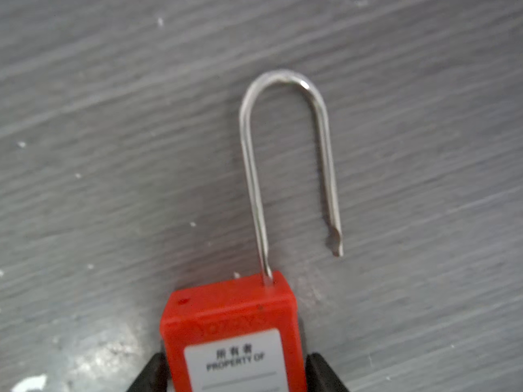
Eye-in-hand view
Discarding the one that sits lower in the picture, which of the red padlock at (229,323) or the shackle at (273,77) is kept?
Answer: The shackle.
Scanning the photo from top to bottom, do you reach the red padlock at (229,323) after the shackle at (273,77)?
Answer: Yes.
